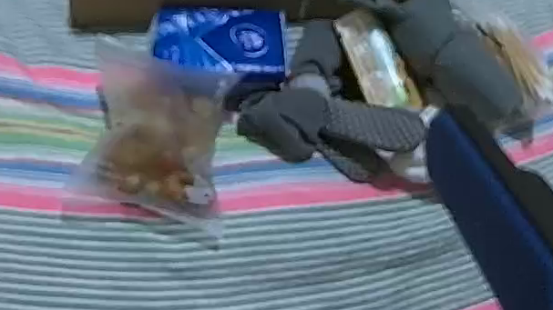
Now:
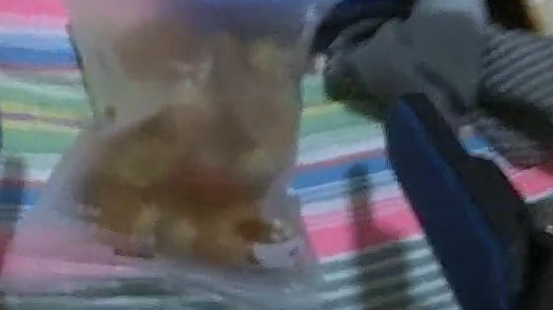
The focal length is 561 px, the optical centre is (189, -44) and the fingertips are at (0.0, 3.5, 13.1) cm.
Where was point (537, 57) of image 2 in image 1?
[358, 114]
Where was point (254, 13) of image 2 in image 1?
[194, 82]
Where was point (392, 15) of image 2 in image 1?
[272, 89]
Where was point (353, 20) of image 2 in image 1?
[253, 91]
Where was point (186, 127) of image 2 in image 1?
[157, 137]
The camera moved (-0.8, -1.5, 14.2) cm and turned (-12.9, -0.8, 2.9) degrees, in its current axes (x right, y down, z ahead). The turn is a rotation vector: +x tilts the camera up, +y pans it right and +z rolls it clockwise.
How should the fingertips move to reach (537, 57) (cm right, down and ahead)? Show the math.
Match in image 1: (358, 114)
Lens distortion: too large to triangulate
Depth by eye ≈ 13.6 cm
Right of the camera ≈ 9.9 cm
Down from the camera ≈ 2.9 cm
From the fingertips = (right, down, depth) − fingertips = (9.9, 2.9, 13.6) − (0.0, 3.5, 13.1) = (9.9, -0.6, 0.5) cm
Would the fingertips close on that exact spot? no
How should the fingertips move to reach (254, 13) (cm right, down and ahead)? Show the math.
Match in image 1: (194, 82)
Lens distortion: small
Without the rotation = (194, 82) rotated by (12.9, 0.8, -2.9) degrees = (205, -47)
Disparity in y = -47 − 13 = -60 px
Pixels from centre = -47 − (-44) = -3 px
Depth = (focal length × move down − pixels from centre × move ahead) / disparity = (561 × (-1.5) − (-3) × 14.2) / (-60) = (-841.5 − (-42.6)) / (-60) = -798.9 / (-60) = 13.3 cm
Right of the camera = (x − centre x) × depth / focal length = (254 − 189) × 13.3 / 561 = 1.5 cm
Down from the camera = (y − centre y) × depth / focal length = (13 − (-44)) × 13.3 / 561 = 1.4 cm
From the fingertips = (right, down, depth) − fingertips = (1.5, 1.4, 13.3) − (0.0, 3.5, 13.1) = (1.5, -2.1, 0.2) cm
Would the fingertips close on that exact spot? no
